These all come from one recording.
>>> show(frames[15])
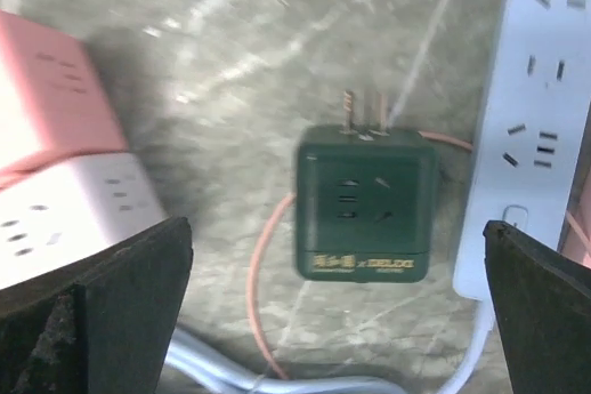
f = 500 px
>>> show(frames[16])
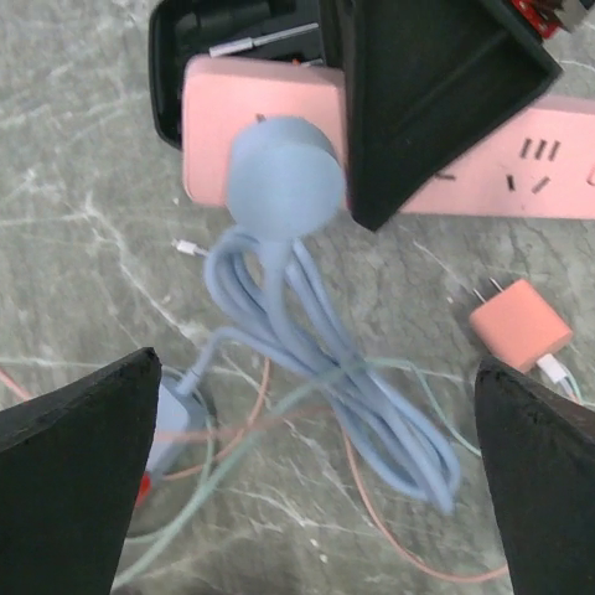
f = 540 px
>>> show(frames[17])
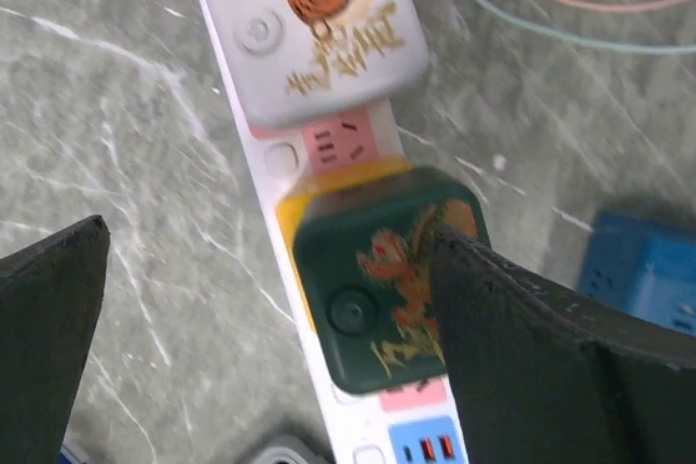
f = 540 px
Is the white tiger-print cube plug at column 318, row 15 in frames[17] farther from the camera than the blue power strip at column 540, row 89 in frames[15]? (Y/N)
N
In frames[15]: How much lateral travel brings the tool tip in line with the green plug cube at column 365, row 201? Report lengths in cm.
right by 1.0 cm
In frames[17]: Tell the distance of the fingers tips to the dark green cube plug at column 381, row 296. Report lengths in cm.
4.0 cm
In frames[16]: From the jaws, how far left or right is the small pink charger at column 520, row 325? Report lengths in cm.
right by 10.9 cm
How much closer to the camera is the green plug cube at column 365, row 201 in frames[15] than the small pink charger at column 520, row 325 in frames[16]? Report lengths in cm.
11.3 cm
